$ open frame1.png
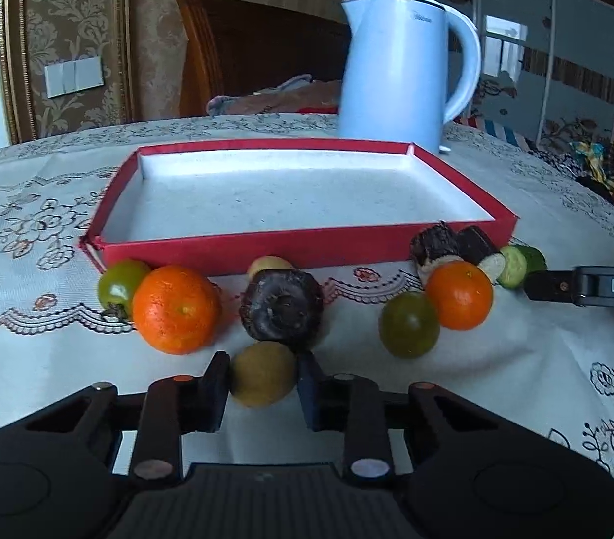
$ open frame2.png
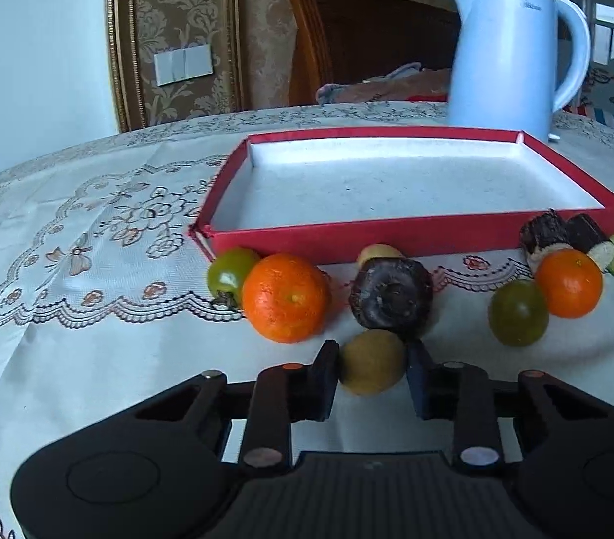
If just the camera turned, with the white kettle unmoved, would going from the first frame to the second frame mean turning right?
No
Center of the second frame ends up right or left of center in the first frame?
Left
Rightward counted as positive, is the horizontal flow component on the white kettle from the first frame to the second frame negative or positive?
Positive
